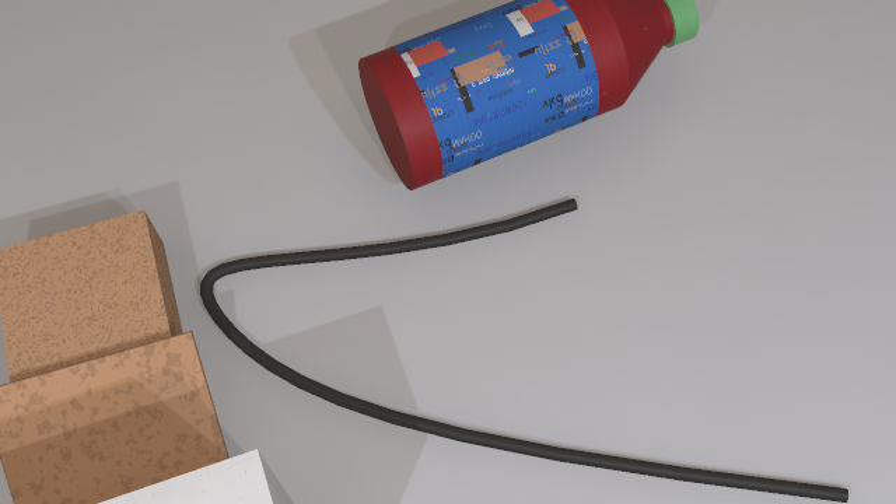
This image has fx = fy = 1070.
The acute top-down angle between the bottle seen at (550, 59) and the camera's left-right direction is 24 deg.
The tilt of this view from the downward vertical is 25 deg.
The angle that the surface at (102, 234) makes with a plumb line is 90 deg.
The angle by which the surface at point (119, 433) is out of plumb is 63 deg.
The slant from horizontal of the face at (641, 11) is 35 deg.
